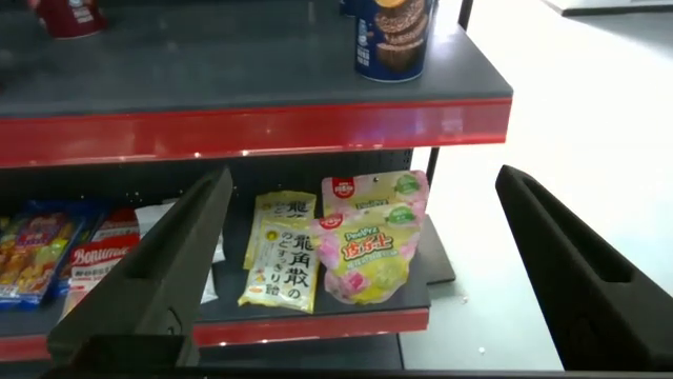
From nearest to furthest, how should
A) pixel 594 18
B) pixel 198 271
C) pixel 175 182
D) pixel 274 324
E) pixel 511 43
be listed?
pixel 198 271 → pixel 274 324 → pixel 175 182 → pixel 511 43 → pixel 594 18

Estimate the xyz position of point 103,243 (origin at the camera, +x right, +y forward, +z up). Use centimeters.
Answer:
(-44.3, 66.4, -10.7)

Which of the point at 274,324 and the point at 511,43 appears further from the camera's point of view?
the point at 511,43

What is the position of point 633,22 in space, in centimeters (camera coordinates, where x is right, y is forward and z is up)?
(243.6, 283.5, 134.4)

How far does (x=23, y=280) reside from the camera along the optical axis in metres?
0.62

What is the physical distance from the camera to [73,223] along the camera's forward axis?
71.4 cm

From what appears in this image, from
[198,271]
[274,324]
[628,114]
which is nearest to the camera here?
[198,271]

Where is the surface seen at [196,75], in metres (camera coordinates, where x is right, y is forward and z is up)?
(-0.132, 0.331, 0.107)

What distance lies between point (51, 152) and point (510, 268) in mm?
1418

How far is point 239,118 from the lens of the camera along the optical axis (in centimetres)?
28.9

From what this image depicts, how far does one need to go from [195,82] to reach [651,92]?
280.4cm

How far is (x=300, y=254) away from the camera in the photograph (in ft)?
2.20

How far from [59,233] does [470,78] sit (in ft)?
2.62

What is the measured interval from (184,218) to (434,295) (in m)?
1.28

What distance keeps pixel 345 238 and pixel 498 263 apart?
1040 millimetres

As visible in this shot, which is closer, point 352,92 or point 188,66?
point 352,92

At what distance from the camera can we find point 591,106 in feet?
6.72

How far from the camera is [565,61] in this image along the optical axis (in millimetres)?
2394

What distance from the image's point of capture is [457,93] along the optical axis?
302 millimetres

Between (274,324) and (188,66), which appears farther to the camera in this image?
(274,324)

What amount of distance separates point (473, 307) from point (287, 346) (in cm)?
67.3

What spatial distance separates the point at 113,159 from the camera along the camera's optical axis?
0.29 meters

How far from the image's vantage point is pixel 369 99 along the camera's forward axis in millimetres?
295
